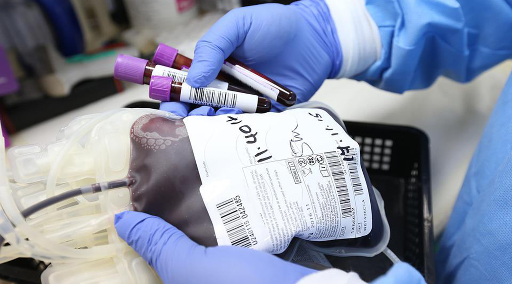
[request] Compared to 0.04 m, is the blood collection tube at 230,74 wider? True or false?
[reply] false
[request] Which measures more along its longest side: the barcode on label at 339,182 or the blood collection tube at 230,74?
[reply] the blood collection tube
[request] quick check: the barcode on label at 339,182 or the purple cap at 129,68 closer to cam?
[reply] the barcode on label
